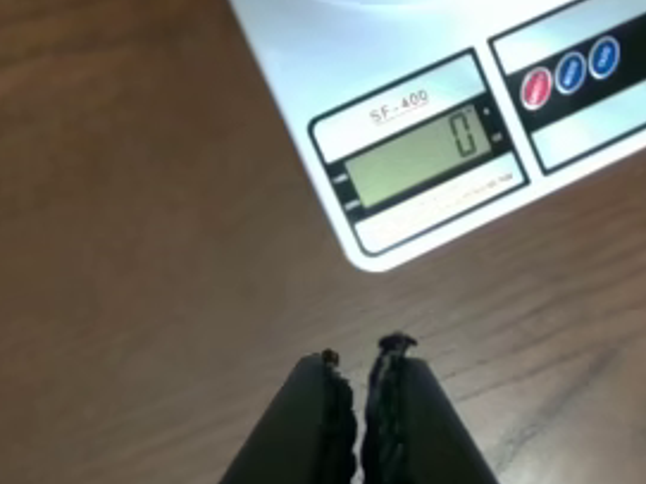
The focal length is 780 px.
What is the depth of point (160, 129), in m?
0.295
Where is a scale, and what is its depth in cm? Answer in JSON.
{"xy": [473, 56], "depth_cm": 28.6}
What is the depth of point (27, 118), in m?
0.292
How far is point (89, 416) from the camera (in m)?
0.286
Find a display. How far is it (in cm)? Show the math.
Location: (442, 144)
Edges: (356, 185), (481, 127)
Size in the image = √((481 - 356)² + (185 - 127)²) = 138 px
True size ≈ 5.1 cm
Depth = focal length × true size / size in the image = 780 × 5.1 / 138 = 28.8 cm
